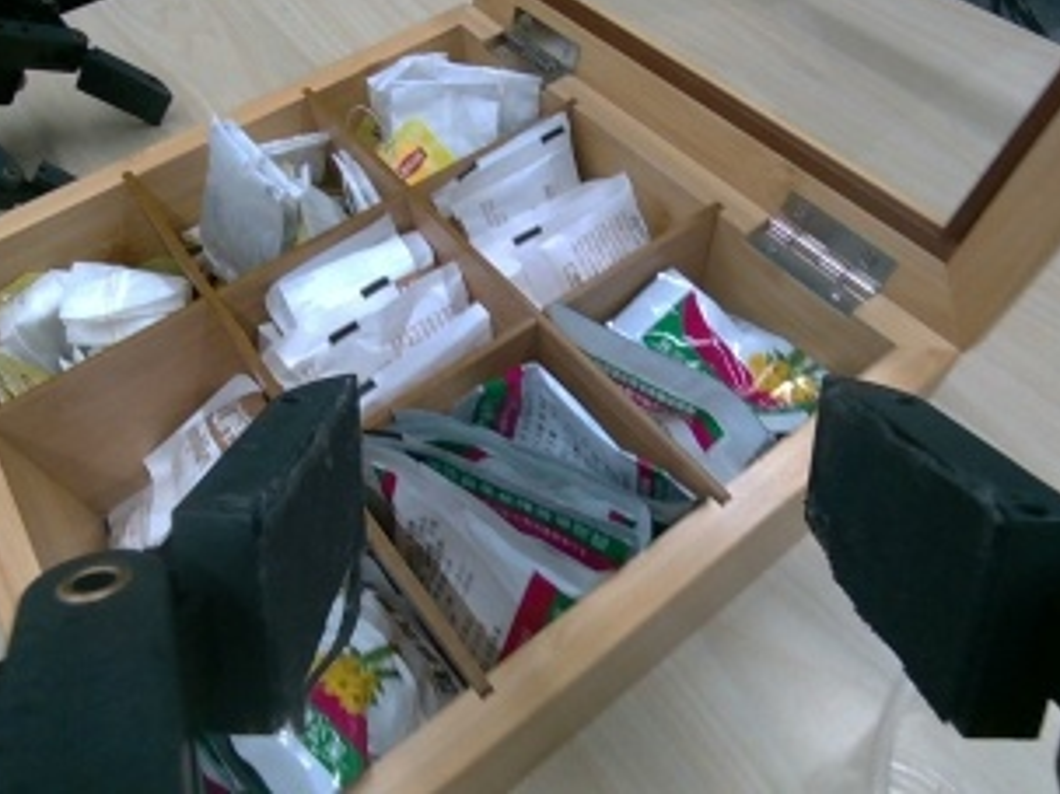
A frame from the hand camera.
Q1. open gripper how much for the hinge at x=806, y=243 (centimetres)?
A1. Roughly 1.9 cm

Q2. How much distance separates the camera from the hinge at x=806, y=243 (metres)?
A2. Roughly 0.225 m

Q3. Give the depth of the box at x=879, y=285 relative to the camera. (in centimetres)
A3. Roughly 21.3 cm

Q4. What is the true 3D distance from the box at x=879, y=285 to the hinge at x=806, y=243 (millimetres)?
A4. Roughly 24 mm

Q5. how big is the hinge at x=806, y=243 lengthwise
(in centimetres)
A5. Roughly 3.7 cm

